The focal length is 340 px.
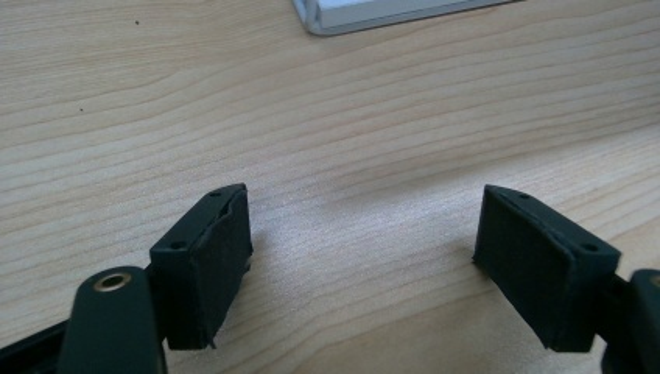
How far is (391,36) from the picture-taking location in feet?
0.51

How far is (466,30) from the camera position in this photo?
6.26 inches

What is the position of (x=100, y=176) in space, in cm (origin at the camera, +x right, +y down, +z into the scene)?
(-8.2, -0.4, 12.0)

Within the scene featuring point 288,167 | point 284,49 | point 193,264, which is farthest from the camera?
point 284,49

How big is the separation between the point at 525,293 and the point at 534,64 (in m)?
0.12

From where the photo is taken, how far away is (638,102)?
137 millimetres

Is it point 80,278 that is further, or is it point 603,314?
point 80,278

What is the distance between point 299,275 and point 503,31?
5.76 inches

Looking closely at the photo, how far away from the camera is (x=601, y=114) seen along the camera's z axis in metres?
0.13

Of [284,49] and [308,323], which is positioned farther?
[284,49]

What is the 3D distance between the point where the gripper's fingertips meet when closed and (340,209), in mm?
6

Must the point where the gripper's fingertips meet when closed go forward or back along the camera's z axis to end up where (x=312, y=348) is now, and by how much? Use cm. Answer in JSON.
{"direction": "back", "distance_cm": 2.1}

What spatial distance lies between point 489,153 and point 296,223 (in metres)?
0.07

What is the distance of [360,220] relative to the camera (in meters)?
0.11

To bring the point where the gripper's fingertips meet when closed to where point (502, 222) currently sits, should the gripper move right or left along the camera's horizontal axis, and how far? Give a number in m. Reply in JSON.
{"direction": "right", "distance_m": 0.032}

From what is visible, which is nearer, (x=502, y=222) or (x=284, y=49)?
(x=502, y=222)

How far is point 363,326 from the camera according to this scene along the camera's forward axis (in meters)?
0.10

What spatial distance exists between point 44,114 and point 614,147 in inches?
8.75

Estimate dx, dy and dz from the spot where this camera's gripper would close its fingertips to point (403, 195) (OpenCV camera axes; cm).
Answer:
(1.6, -0.5, 0.3)

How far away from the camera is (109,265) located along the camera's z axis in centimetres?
10.4

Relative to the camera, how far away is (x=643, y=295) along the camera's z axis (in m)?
0.06

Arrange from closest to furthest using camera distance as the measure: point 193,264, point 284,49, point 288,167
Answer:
1. point 193,264
2. point 288,167
3. point 284,49

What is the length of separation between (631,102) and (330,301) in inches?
5.71

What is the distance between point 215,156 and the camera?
4.89 inches

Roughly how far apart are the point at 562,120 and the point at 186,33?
0.17m

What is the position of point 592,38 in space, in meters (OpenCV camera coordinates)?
(0.122, -0.069, 0.156)

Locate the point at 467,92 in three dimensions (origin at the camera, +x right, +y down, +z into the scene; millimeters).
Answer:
(57, -39, 140)
